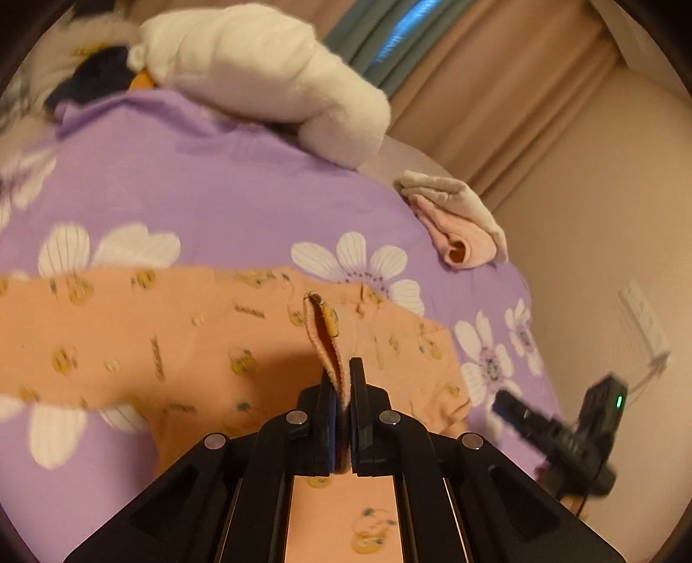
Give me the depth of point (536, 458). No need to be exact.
35 cm
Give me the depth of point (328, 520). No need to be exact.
16 cm
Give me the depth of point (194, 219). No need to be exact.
28 cm
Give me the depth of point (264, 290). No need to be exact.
27 cm
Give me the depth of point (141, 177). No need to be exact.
25 cm
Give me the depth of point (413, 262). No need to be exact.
46 cm
